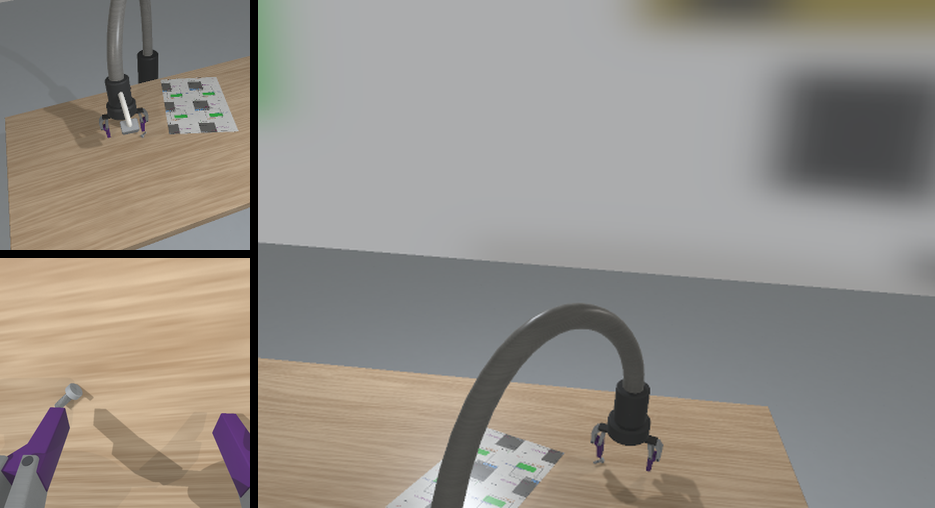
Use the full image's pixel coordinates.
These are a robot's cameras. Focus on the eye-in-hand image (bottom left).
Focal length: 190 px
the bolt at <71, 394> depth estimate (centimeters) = 12.4
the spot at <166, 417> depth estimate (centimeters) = 14.1
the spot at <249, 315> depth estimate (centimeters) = 10.1
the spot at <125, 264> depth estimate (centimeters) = 9.5
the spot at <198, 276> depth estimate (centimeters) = 9.5
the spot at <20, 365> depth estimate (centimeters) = 13.0
